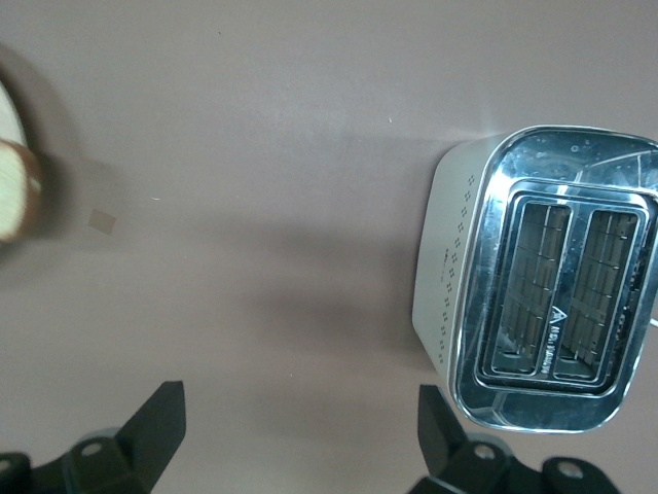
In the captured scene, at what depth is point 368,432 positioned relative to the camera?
0.538 meters

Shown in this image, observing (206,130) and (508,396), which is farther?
(206,130)

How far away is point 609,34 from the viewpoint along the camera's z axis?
44.5 cm

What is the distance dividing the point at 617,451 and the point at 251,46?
712 millimetres

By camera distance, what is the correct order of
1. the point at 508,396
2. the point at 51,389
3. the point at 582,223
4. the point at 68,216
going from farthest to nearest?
1. the point at 51,389
2. the point at 68,216
3. the point at 508,396
4. the point at 582,223

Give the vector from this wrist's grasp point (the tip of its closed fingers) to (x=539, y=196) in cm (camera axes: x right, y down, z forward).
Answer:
(16.6, -9.9, 13.2)

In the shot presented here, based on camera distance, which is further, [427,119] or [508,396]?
[427,119]

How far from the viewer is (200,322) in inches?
19.94

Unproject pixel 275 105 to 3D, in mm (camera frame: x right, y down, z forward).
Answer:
(-65, -165, 458)

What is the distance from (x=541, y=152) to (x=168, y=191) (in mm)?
396

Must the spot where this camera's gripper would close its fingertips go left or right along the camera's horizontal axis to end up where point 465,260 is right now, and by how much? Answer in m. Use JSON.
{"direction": "right", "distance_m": 0.117}

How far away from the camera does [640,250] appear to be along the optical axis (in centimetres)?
30.7

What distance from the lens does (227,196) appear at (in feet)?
1.563

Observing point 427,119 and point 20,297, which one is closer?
point 427,119

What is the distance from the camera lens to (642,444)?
545mm

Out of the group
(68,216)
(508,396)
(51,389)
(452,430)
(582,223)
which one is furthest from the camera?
(51,389)

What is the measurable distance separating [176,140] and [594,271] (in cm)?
45.2

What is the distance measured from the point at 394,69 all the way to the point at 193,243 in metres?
0.313

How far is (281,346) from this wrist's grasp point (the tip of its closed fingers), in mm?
359

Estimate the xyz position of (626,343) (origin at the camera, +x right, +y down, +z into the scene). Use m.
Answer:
(0.240, 0.077, 0.320)

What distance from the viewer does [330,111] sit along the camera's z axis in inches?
18.08

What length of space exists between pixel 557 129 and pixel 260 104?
30.9 cm

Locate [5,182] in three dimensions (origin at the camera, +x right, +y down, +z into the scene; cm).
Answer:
(-35.1, -7.1, 42.4)

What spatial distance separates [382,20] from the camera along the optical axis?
44.2 cm

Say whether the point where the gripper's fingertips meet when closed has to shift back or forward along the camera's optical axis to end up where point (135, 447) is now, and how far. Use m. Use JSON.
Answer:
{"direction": "back", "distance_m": 0.051}

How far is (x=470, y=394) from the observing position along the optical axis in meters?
0.325

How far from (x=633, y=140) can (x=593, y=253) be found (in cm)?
9.9
